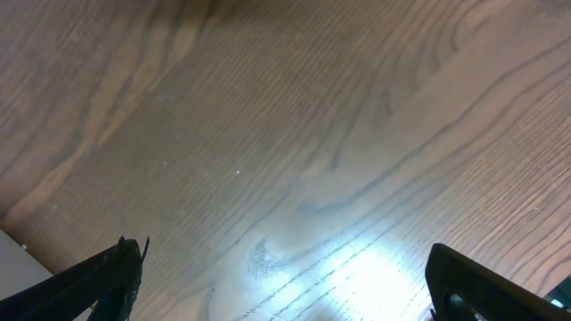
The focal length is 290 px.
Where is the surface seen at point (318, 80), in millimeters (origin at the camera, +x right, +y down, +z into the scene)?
(35, -75, 277)

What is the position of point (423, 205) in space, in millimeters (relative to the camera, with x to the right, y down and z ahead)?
(145, 48, 298)

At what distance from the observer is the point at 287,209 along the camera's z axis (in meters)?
0.294

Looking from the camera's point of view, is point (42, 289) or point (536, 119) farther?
point (536, 119)

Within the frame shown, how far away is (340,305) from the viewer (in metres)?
0.312

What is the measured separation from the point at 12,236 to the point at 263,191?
258 mm

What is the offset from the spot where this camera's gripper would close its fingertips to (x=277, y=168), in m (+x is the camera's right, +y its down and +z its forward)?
(-0.005, -0.026, 0.193)

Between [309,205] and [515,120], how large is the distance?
0.735ft

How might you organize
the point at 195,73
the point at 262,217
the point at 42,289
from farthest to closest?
1. the point at 262,217
2. the point at 195,73
3. the point at 42,289

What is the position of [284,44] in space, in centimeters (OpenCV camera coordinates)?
(0.1, -10.8, 27.1)

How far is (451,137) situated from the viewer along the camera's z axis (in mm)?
289

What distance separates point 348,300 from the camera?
311 mm

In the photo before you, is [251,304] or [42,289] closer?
[42,289]

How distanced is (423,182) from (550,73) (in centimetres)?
16.1

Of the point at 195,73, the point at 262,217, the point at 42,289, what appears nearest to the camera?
the point at 42,289

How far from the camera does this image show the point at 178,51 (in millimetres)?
269

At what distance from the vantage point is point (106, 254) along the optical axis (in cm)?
8.1

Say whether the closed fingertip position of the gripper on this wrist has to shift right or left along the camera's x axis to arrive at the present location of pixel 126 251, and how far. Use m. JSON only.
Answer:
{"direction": "left", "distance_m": 0.048}

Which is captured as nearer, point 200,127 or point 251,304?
point 200,127

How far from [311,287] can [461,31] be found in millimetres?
296

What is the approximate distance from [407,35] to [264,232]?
0.779 ft

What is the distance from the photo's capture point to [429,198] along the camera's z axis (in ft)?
0.974

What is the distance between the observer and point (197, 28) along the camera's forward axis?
0.267 meters

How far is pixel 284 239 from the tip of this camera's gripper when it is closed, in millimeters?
210

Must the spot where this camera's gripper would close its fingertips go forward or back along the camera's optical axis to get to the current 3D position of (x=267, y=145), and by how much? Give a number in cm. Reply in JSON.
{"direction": "forward", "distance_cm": 19.0}

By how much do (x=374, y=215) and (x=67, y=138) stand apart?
31.3cm

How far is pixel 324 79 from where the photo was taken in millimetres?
277
